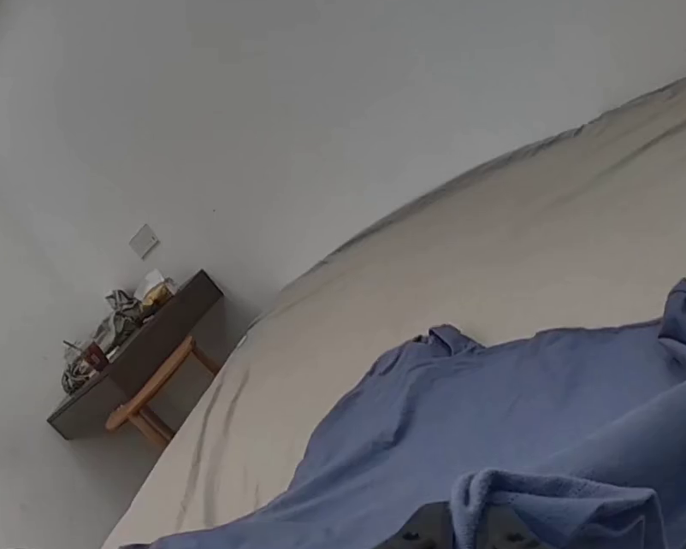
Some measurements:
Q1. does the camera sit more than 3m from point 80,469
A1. no

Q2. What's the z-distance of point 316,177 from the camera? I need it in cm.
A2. Estimated at 154.4cm.

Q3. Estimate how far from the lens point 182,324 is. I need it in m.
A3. Depth: 1.771m.

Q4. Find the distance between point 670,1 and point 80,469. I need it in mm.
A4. About 2847mm.

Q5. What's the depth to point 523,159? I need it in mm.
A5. The depth is 1208mm.

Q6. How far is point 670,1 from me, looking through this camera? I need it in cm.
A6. Its depth is about 88.8cm.

